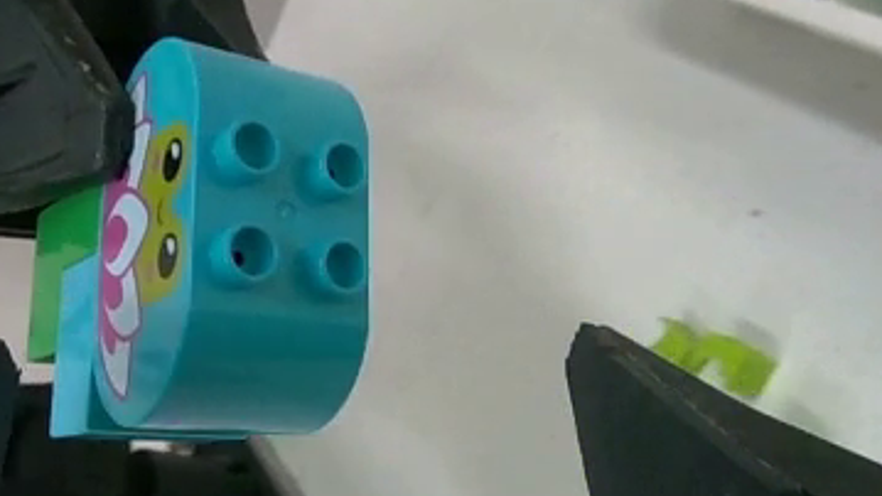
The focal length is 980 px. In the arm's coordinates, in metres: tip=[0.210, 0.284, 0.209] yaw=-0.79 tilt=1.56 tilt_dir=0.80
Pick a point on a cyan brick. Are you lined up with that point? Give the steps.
Cyan brick: at (246, 244)
Going straight down, the gripper lands at: (290, 351)
Offset right in the picture ~ 0.009 m (as if seen from straight overhead; perspective puts the point's pixel left of the landing spot)
Offset up in the picture ~ 0.009 m
Picture right, in the arm's axes = (cos(yaw), sin(yaw)) = (cos(-0.79), sin(-0.79)) = (0.704, -0.710)
Picture up, in the arm's axes = (-sin(yaw), cos(yaw)) = (0.710, 0.704)
Move = offset right * picture right + offset up * picture up = 0.009 * (0.704, -0.710) + 0.009 * (0.710, 0.704) = (0.013, 0.000) m
New position = tip + move = (0.210, 0.284) + (0.013, 0.000) = (0.223, 0.284) m
Length of the move = sqrt(0.013**2 + 0.000**2) = 0.013 m
Lined up (within 0.02 m)? 0.013 < 0.02, so yes
